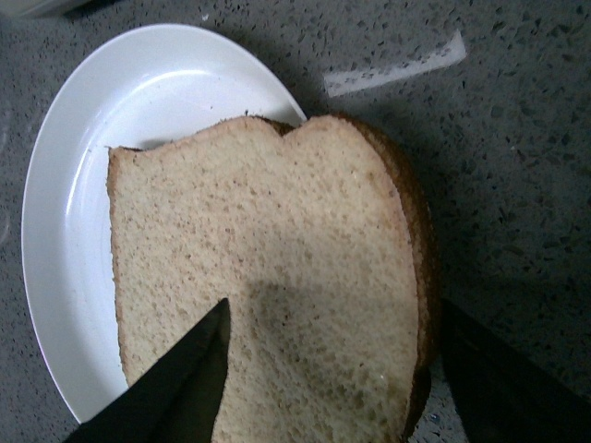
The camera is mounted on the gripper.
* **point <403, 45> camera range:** 11.2 centimetres
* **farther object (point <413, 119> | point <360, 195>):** Point <413, 119>
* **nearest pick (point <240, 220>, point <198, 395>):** Point <198, 395>
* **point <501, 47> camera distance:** 10.0 centimetres
